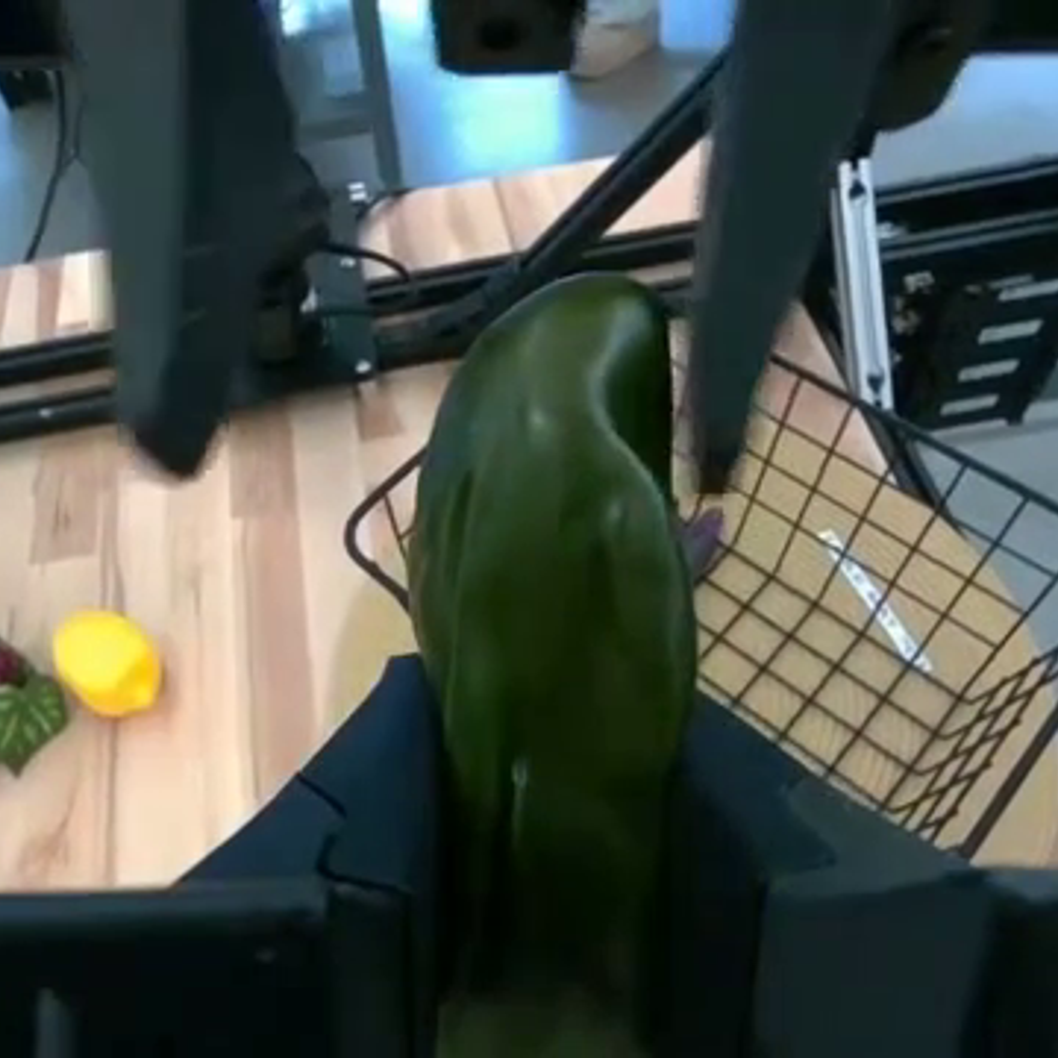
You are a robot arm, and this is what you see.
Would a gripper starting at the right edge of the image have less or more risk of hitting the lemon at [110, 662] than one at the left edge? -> Less
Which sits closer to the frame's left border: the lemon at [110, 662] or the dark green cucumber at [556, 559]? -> The lemon
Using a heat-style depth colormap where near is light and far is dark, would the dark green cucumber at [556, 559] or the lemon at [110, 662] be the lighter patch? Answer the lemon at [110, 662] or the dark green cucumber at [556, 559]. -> The dark green cucumber
